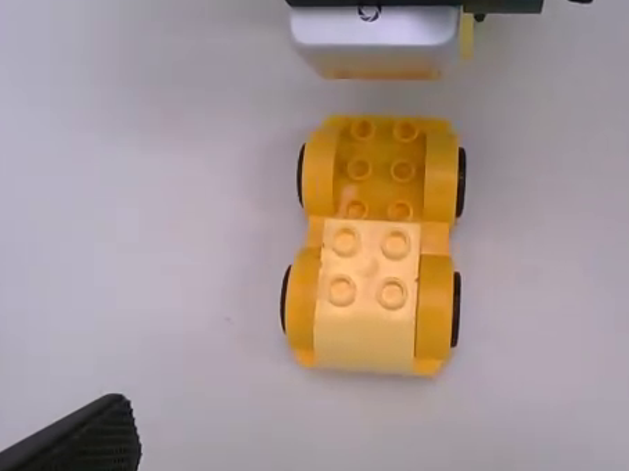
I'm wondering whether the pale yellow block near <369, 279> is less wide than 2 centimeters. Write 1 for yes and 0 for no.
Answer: 0
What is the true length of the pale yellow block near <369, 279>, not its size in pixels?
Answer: It measures roughly 4.9 centimeters.
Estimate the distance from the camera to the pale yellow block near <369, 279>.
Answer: Estimated at 17.0 centimeters.
